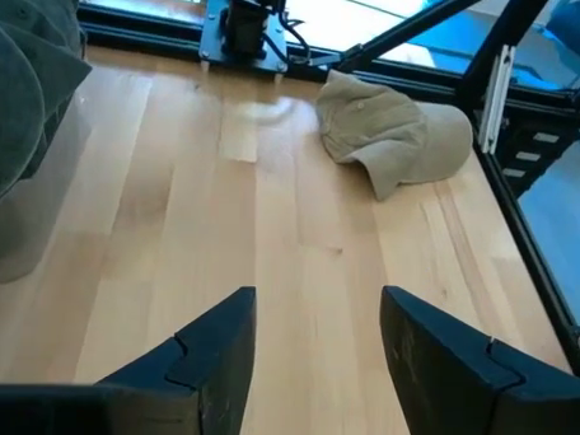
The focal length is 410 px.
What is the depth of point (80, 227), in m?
0.39
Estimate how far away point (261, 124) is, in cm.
54.0
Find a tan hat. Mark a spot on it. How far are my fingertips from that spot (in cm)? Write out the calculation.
Where the fingertips would meet: pixel (321, 305), depth ≈ 11.0 cm
Tan hat: pixel (386, 131), depth ≈ 52.3 cm
Forward = object depth − fingertip depth = 52.3 − 11.0 = 41.3 cm
Right of the fingertips ≈ 12.0 cm
Down from the fingertips ≈ -14.8 cm
Total distance = √(forward² + right² + down²) = √(41.3² + 12.0² + (-14.8)²) = 45.5 cm
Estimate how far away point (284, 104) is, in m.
0.57
